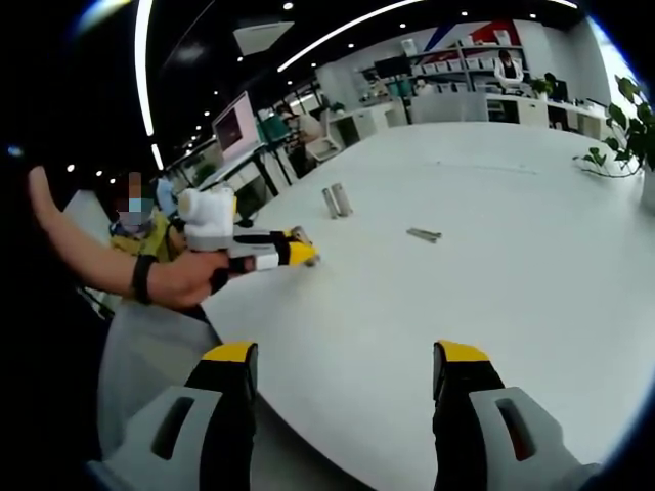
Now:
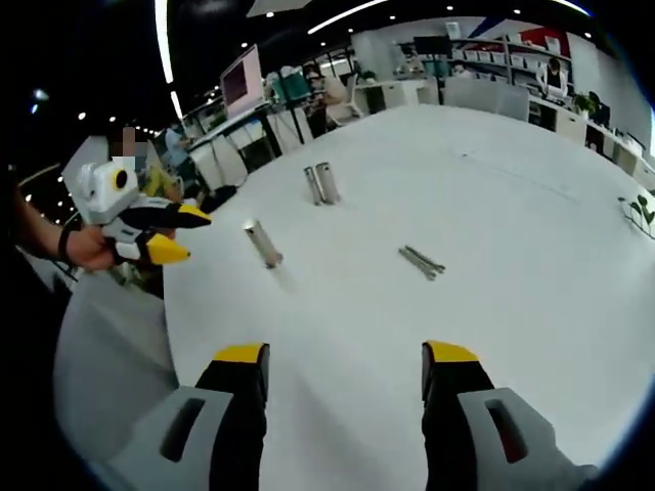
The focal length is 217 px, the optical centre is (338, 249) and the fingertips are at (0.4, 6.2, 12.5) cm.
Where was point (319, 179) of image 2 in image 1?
[335, 197]
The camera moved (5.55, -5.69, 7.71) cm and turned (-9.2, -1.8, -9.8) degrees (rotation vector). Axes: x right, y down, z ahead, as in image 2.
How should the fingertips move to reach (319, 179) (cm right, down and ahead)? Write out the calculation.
Match in image 1: (335, 197)
Lens distortion: small
With the camera's turn undone = (335, 197) rotated by (9.2, 1.8, 9.8) degrees = (354, 159)
Disparity in x = 354 - 319 = 35 px
Pixels from centre = 354 - 338 = 16 px
Depth = (focal length * move right - pixels from centre * move ahead) / disparity = (217 * 5.55 - 16 * 7.71) / 35 = (1204.35 - 123.36) / 35 = 1080.99 / 35 = 30.9 cm
Right of the camera ≈ -2.8 cm
Down from the camera ≈ -10.4 cm
Offset = (right, down, depth) - fingertips = (-2.8, -10.4, 30.9) - (0.4, 6.2, 12.5) = (-3.2, -16.6, 18.4) cm
Between the fingers? no
